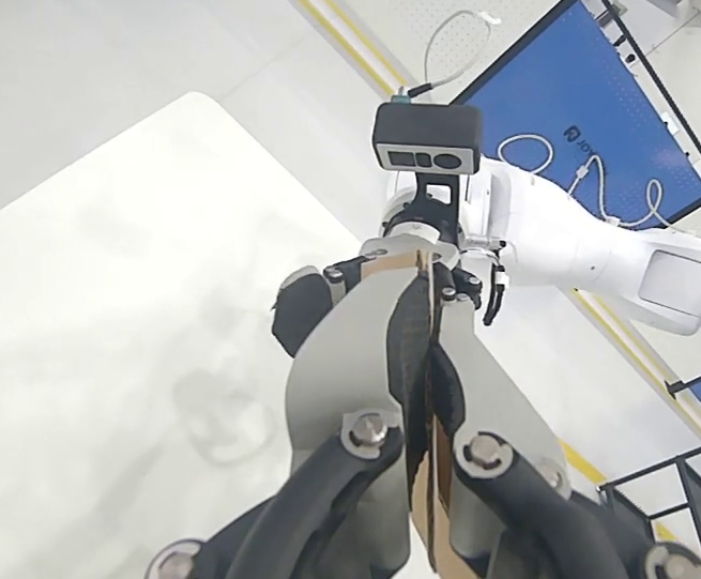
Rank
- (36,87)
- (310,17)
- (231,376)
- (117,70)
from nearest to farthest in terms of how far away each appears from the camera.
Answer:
(231,376)
(36,87)
(117,70)
(310,17)

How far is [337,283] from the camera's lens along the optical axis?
345 millimetres

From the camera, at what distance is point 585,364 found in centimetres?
286.9

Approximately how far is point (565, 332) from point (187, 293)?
9.366 feet

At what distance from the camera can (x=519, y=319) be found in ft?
8.585

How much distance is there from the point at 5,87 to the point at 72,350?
3.887 feet

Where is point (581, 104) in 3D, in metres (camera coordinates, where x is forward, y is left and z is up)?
(2.820, -1.322, 1.076)

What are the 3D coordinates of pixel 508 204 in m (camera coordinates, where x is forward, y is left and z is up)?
(0.462, -0.145, 0.079)

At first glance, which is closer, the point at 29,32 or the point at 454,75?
the point at 29,32

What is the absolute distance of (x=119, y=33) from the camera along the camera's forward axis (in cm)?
167.1

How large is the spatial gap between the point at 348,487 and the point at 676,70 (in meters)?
6.818

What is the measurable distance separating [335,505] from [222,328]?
1.415ft

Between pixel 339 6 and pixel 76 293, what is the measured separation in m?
2.955

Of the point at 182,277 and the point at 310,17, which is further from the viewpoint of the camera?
the point at 310,17

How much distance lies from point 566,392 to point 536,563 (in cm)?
273.1

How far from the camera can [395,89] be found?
3.043 m

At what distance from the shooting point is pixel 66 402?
1.214 ft

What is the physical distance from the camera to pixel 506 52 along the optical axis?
2783mm

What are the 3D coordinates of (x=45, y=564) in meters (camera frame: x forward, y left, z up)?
(0.309, 0.177, -0.159)

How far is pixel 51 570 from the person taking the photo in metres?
0.310

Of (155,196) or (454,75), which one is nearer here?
(155,196)

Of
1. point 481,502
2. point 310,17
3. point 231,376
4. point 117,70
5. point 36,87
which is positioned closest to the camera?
point 481,502

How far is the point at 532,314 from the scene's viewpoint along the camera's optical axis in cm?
276.2
